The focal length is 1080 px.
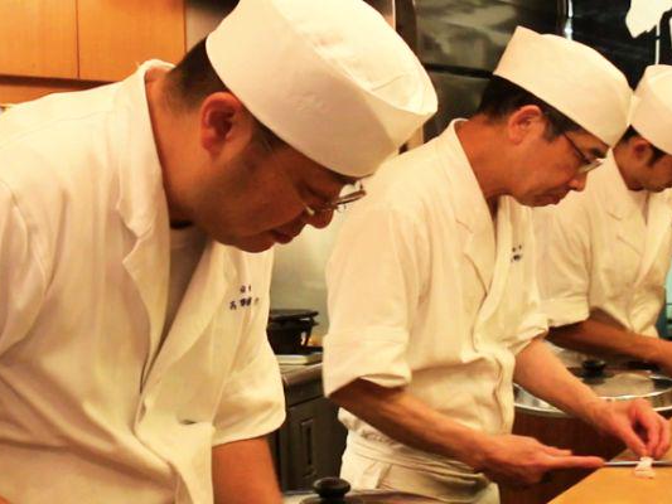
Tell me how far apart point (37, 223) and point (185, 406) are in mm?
399

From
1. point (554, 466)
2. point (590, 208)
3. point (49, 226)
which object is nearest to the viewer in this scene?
point (49, 226)

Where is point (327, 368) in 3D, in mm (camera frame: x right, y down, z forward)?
(-18, 232, 2149)

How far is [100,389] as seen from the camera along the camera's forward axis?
4.45 feet

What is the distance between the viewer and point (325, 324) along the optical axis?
436 centimetres

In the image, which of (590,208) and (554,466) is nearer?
(554,466)

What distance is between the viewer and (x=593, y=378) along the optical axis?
277cm

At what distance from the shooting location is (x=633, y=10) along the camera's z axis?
423cm

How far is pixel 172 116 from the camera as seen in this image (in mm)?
1320

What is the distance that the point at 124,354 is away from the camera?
138 cm

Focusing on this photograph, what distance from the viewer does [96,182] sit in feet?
4.26

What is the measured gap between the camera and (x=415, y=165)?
228 cm

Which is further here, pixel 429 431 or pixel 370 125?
pixel 429 431

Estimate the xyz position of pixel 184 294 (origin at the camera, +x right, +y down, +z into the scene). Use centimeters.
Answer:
(-20, 6, 146)

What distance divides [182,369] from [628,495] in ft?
3.00

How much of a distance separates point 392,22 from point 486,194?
192 centimetres

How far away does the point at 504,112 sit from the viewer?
233 centimetres

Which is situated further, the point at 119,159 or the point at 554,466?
the point at 554,466

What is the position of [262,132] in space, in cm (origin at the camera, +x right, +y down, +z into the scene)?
(-8, -14, 125)

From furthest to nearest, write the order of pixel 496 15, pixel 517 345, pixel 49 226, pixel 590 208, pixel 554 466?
pixel 496 15 > pixel 590 208 > pixel 517 345 > pixel 554 466 > pixel 49 226

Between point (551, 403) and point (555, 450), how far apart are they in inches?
20.6

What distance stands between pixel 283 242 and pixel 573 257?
1.99 meters

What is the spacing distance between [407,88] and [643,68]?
10.3 feet
